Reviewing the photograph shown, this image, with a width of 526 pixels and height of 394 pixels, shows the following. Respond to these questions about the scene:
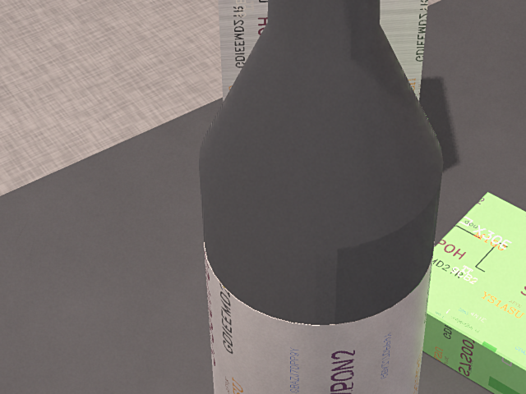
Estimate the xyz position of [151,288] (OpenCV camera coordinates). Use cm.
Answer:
(-5.2, 4.3, 62.5)

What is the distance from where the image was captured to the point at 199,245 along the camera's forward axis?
64.4 cm

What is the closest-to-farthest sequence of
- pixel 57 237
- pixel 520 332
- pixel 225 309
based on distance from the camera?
pixel 225 309
pixel 520 332
pixel 57 237

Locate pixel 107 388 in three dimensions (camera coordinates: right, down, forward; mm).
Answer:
(-68, 84, 585)

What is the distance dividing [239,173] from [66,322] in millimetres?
242

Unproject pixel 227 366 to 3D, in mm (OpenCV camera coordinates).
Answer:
(-12, 58, 458)

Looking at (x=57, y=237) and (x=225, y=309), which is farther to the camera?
(x=57, y=237)

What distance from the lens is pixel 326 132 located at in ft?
1.238

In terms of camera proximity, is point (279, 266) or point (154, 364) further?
point (154, 364)

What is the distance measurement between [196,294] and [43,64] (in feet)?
5.090

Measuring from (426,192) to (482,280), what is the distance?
19.7cm

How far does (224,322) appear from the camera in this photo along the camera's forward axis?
442 millimetres

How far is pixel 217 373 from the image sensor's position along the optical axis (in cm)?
47.5

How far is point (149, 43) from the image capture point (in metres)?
2.152

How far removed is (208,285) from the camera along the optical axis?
0.447m

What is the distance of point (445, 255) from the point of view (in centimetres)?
60.0

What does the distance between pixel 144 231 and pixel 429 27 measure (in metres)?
0.218

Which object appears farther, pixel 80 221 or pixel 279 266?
pixel 80 221

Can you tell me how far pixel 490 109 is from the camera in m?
0.709

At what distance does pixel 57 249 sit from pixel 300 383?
0.235 meters

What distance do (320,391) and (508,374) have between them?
5.92 inches

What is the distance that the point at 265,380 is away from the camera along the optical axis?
17.50 inches

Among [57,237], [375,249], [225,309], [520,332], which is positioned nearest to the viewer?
[375,249]
